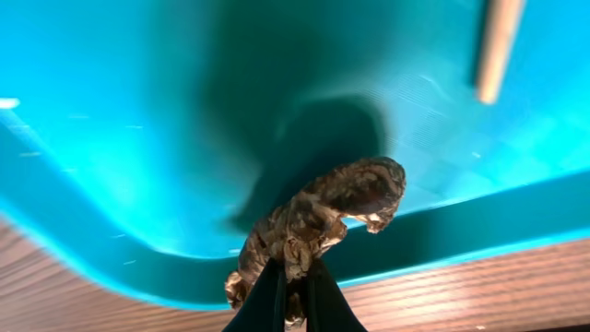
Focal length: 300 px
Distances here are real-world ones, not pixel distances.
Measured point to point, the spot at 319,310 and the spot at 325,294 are 0.006m apart.
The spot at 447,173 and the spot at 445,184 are 0.005m apart.
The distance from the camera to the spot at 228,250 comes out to 0.124m.
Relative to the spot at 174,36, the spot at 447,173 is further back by 0.023m.
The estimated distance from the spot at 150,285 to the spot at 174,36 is 0.097m.
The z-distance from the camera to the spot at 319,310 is 0.064m.
